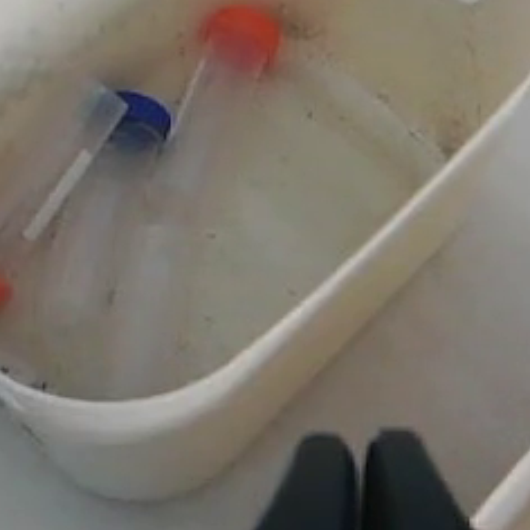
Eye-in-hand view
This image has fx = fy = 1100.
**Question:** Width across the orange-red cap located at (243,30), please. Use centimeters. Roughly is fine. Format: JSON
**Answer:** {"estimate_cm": 4}

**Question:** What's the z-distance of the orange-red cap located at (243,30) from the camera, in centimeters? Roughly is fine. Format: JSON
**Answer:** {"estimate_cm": 52}

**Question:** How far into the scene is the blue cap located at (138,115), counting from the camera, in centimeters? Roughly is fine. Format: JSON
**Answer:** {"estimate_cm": 48}

